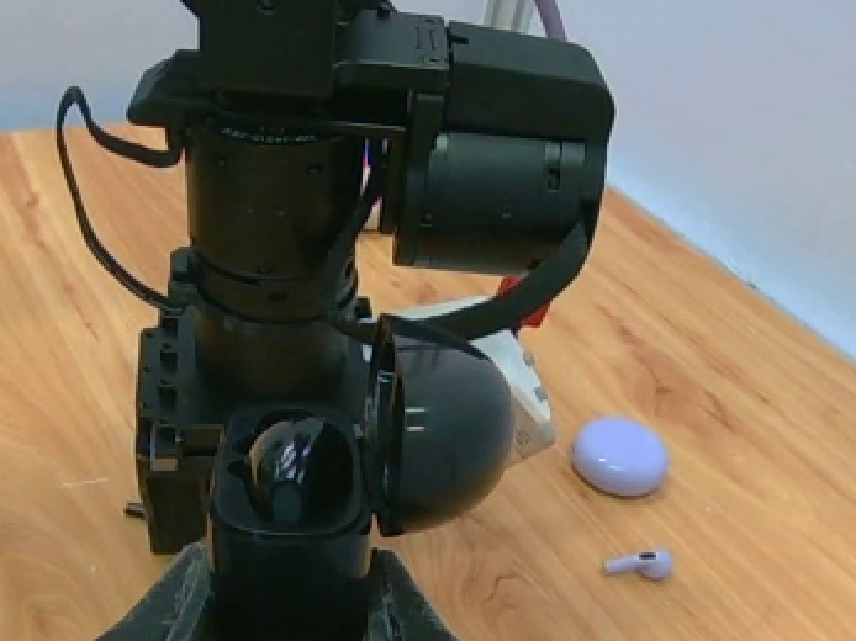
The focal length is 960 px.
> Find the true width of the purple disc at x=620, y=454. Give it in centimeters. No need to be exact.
Maybe 5 cm.
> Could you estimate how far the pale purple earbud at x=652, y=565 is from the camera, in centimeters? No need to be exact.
45 cm, roughly.
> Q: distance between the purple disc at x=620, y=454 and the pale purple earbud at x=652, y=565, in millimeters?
About 67 mm, straight-line.
